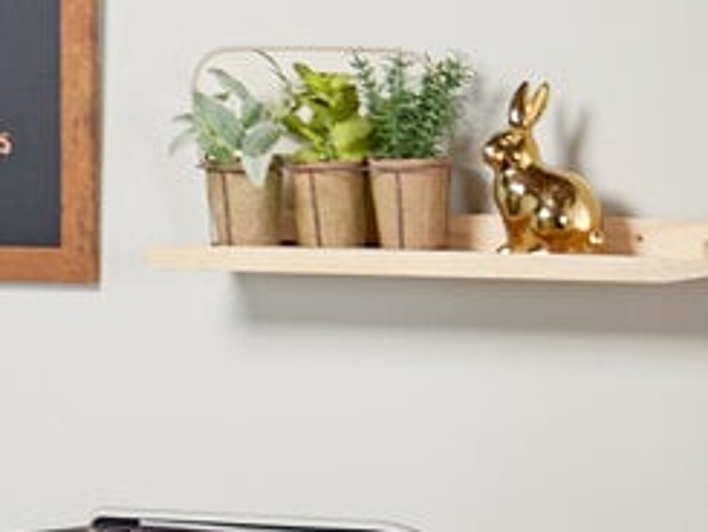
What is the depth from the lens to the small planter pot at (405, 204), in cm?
628.4
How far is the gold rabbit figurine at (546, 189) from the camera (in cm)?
611.7
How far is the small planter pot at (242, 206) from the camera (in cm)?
656.2
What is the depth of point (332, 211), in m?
6.41
